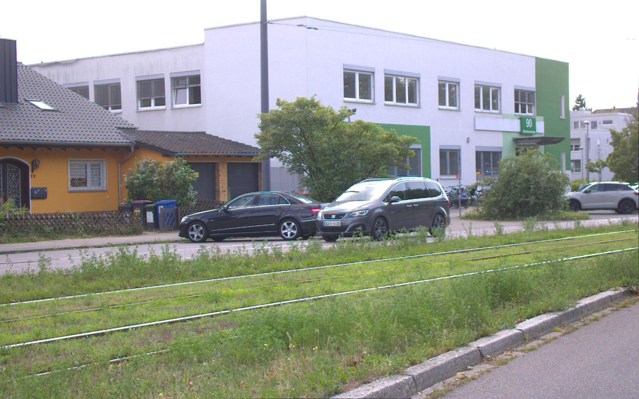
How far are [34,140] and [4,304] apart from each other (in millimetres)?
28859

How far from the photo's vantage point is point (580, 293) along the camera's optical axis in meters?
12.4

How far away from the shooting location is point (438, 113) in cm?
6181

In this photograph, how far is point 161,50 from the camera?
59.1 meters

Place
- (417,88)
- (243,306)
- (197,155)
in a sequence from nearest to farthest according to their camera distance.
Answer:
(243,306), (197,155), (417,88)

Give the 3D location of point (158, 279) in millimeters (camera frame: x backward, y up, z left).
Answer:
(-17112, -1247, 2387)

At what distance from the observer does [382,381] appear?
7685 mm

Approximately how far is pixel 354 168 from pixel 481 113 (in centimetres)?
2852

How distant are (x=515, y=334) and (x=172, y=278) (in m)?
8.45

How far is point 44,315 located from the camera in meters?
13.1

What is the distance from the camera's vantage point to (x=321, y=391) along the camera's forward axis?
23.6ft

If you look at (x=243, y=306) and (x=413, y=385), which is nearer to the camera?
(x=413, y=385)

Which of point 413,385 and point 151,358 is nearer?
point 413,385

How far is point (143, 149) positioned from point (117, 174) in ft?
5.16

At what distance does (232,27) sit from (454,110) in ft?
46.5

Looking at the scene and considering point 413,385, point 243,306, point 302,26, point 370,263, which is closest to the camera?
point 413,385

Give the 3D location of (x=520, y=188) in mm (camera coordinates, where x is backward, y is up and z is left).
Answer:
(-47462, 277, -8459)

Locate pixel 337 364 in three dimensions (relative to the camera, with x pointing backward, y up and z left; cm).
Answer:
(-798, -118, -14)

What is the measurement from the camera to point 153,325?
11.9m

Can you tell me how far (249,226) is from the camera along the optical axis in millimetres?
33330

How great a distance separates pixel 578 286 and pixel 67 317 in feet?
18.3

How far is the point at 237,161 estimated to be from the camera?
160ft

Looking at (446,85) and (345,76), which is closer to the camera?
(345,76)
